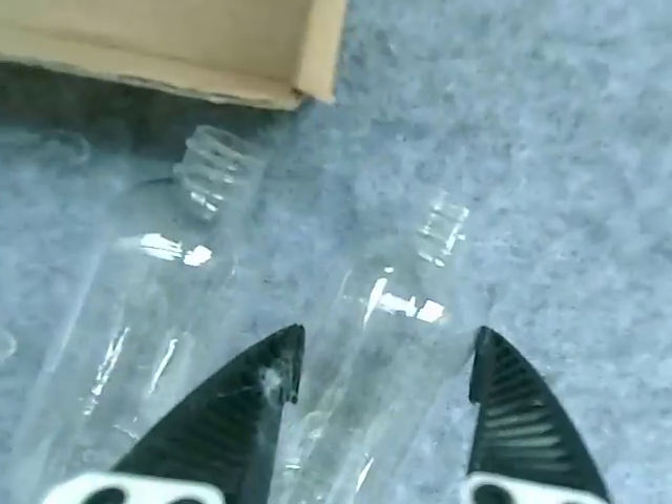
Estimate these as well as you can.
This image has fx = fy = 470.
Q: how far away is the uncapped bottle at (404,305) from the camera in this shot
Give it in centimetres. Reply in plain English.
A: The uncapped bottle at (404,305) sits 14.2 centimetres from the camera.
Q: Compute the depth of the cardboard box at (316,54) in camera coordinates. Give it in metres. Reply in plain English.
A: Looking through the camera, the cardboard box at (316,54) is about 0.080 metres away.
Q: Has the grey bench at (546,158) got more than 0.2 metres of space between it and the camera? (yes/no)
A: no
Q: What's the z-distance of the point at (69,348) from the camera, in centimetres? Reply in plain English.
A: Relative to the camera, the point at (69,348) sits at a depth of 14.9 centimetres.
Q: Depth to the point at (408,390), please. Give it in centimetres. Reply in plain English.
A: The point at (408,390) appears at a camera distance of 15.2 centimetres.
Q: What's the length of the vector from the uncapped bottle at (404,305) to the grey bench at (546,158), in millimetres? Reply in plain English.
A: Measured in 3D, the distance from the uncapped bottle at (404,305) to the grey bench at (546,158) is 56 millimetres.
